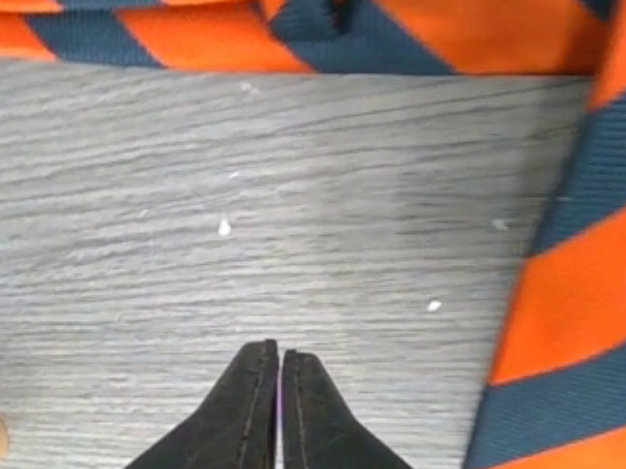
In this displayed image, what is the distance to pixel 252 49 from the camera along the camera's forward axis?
16.3cm

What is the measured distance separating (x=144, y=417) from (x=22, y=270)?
5.1cm

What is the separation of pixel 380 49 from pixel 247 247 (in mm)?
57

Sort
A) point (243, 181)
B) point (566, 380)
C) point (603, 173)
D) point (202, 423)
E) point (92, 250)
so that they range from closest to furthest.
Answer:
point (202, 423) → point (603, 173) → point (566, 380) → point (243, 181) → point (92, 250)

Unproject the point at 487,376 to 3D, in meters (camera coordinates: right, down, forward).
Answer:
(0.037, 0.031, 0.181)

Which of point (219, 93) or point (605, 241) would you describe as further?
point (219, 93)

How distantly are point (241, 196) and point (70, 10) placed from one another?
0.052 m

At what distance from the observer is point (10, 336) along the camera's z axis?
228mm

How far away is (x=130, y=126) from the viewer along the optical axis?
18.8 centimetres

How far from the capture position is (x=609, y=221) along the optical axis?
0.460 ft

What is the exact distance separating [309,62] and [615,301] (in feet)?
0.232

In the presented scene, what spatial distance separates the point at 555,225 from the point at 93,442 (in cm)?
15.0

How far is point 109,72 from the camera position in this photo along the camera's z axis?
184 mm

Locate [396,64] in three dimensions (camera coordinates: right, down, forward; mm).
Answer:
(15, -31, 156)

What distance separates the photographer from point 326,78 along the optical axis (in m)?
0.167

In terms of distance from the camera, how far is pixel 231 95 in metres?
0.176

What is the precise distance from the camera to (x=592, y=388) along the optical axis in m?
0.159

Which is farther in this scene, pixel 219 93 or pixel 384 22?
pixel 219 93

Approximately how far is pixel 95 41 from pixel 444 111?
0.241ft

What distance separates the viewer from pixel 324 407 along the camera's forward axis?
111 mm

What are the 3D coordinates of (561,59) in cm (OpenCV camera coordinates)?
(4.3, -3.0, 14.7)

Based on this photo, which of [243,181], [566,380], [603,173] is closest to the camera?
[603,173]

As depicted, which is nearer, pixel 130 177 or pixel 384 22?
pixel 384 22
